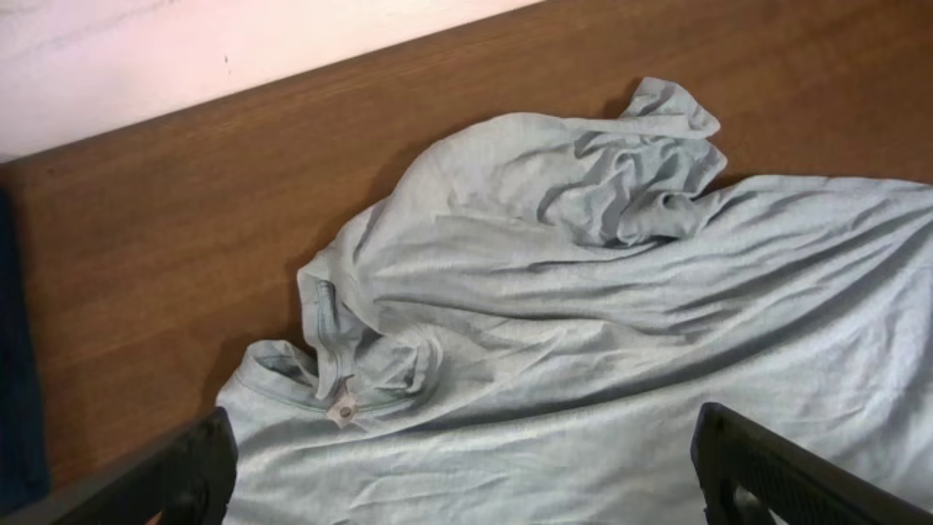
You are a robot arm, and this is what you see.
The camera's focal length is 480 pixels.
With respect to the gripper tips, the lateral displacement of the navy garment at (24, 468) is 0.254 m to the left.
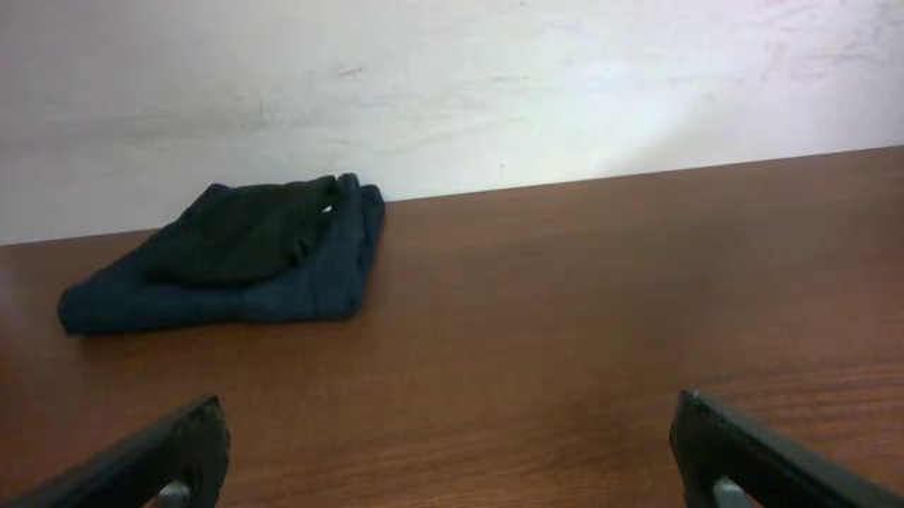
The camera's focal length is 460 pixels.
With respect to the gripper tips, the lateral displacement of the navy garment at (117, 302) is 0.292 m to the left.
